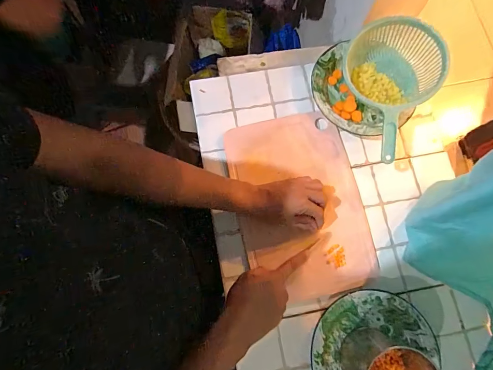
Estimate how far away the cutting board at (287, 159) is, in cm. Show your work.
Edge pixels: (275, 119), (320, 297)
True size: about 35.5 cm
Size in pixels = sqrt((320 - 275)^2 + (297 - 119)^2) = 184 px
Focal length: about 300 px
Distance from the camera = focal length * true size / size in pixels = 300 * 35.5 / 184 = 57.9 cm
